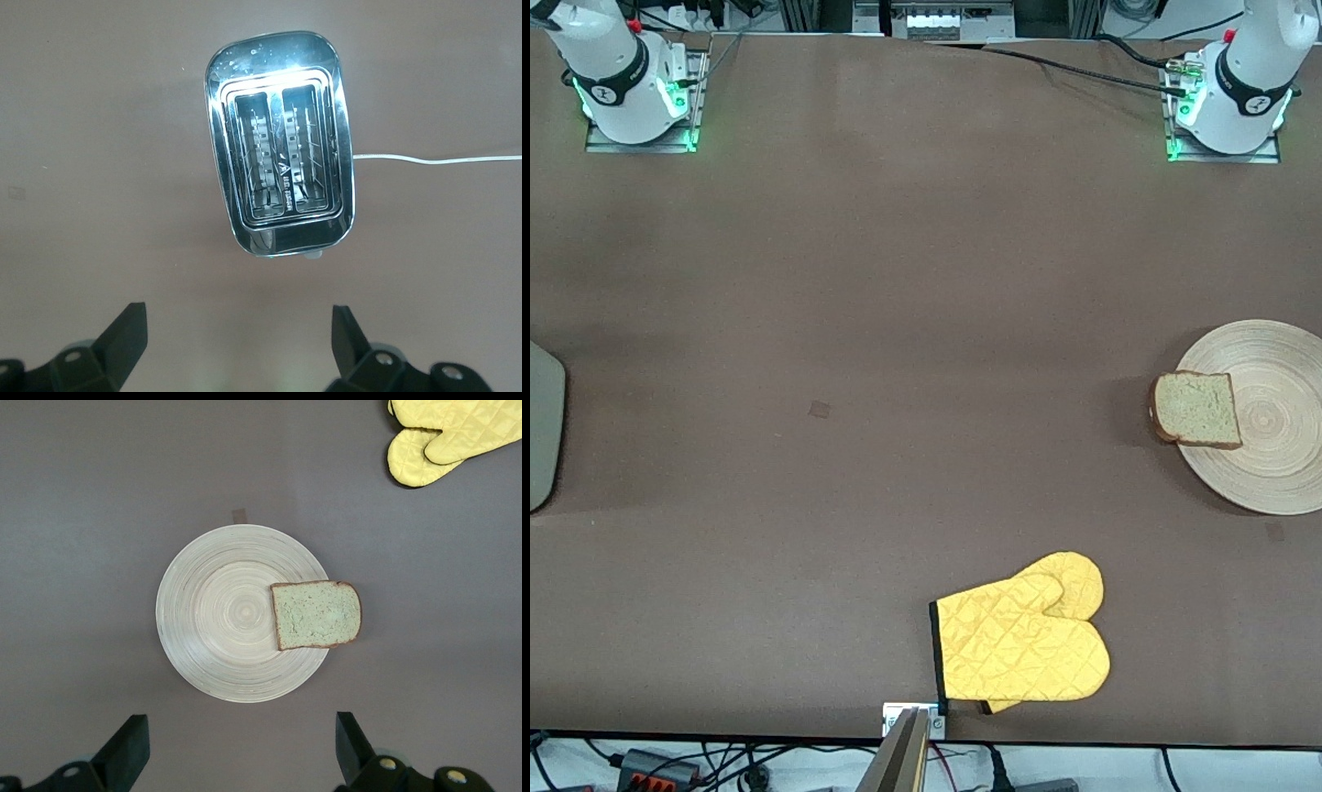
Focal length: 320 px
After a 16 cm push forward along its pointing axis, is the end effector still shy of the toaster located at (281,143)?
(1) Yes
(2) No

(1)

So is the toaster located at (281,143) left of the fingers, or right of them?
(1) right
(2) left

(1)

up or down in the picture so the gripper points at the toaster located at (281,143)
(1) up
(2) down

(1)

